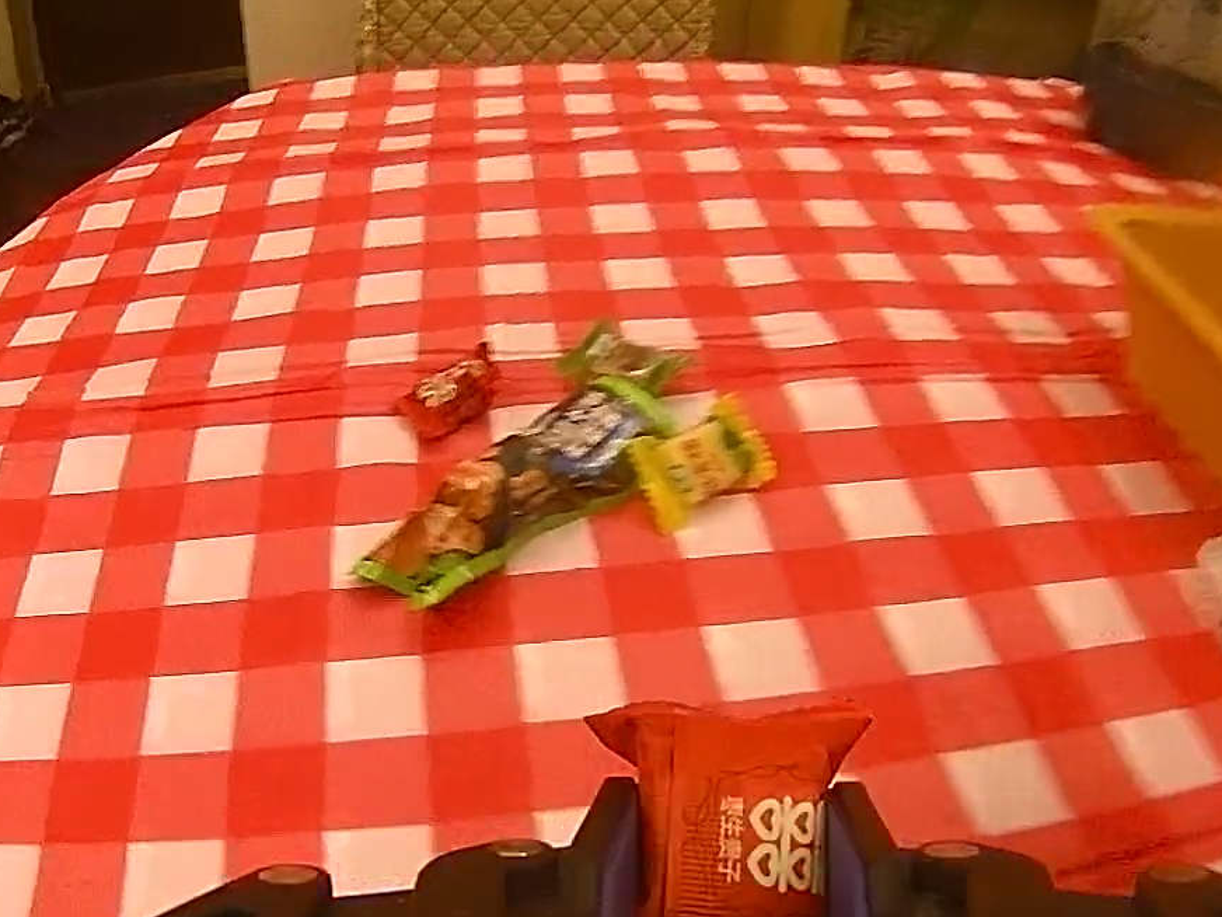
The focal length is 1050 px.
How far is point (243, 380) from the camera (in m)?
0.36
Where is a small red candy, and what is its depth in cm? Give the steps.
Pixel: (450, 398)
Endpoints: (411, 420), (498, 370)
Size in the image = sqrt((498 - 411)^2 + (420 - 370)^2) = 100 px
True size: about 3.5 cm
Distance = focal length * true size / size in the image = 1050 * 3.5 / 100 = 36.8 cm
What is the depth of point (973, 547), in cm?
33.7
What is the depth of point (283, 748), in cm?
25.6
